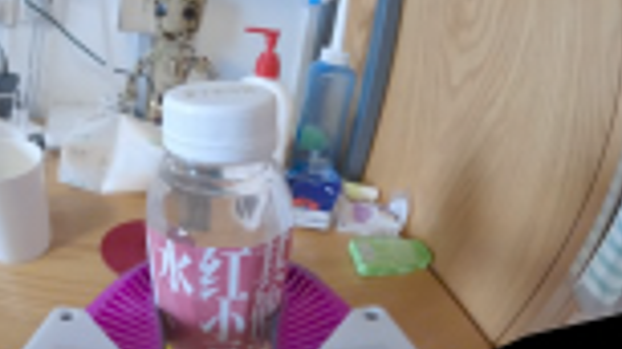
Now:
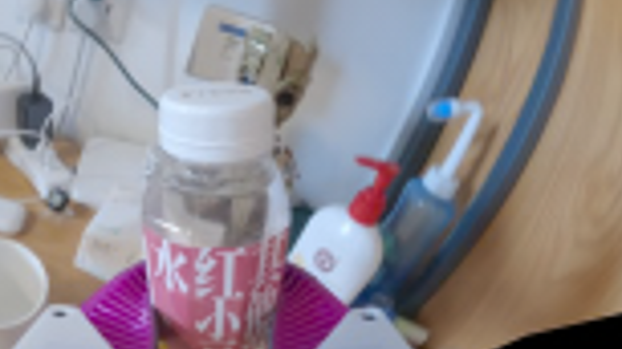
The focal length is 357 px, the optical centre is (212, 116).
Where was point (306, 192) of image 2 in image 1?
hidden
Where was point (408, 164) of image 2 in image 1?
hidden
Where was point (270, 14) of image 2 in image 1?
out of view
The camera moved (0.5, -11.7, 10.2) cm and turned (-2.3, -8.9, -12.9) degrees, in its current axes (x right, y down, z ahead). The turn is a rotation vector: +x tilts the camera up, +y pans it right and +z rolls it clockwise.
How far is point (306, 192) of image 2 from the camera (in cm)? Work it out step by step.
Same point in image 1: hidden, so can't triangulate
Depth by eye ≈ 51.0 cm
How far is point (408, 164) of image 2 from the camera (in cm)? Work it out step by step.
Same point in image 1: hidden, so can't triangulate
Depth by eye ≈ 43.6 cm
